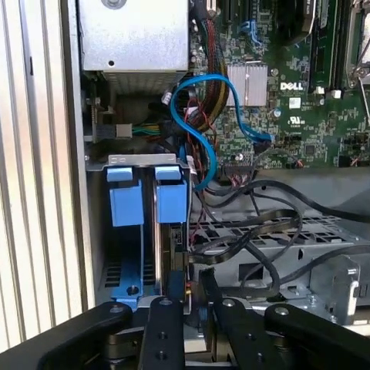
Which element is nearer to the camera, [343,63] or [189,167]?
[189,167]

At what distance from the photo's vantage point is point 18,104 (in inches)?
12.48

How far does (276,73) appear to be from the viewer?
33.9 centimetres

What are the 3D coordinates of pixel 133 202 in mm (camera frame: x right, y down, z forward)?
(-34, 12, 202)

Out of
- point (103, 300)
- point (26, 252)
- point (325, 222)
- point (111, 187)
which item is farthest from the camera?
point (325, 222)

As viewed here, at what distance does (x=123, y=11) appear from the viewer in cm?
17.1

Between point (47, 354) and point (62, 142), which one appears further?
point (62, 142)

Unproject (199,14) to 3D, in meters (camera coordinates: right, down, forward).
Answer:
(0.012, -0.141, 0.253)

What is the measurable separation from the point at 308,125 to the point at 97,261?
0.274m

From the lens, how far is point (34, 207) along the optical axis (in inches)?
13.29

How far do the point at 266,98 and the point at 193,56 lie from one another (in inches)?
3.80

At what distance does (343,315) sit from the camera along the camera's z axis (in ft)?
0.807

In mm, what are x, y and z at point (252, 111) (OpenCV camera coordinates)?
(75, -81, 343)

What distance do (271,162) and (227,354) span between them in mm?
295

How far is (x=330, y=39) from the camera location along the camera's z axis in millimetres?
319

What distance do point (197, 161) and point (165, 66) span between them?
0.132 m

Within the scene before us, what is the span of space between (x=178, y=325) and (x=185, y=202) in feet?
0.394

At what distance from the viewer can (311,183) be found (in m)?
0.389

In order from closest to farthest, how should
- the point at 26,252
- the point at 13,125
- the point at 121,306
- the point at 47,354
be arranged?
the point at 47,354, the point at 121,306, the point at 13,125, the point at 26,252

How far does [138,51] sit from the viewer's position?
17.6cm

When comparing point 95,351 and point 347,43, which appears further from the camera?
point 347,43

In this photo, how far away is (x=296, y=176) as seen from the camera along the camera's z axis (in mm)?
383

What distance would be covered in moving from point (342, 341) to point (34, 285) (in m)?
0.356
